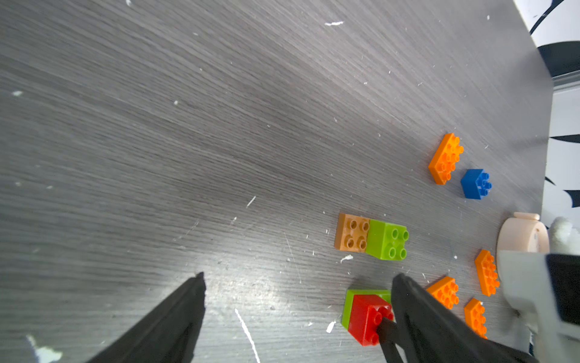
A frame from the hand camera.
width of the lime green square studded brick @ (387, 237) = 1.5 inches
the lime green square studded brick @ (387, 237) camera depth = 7.4 inches
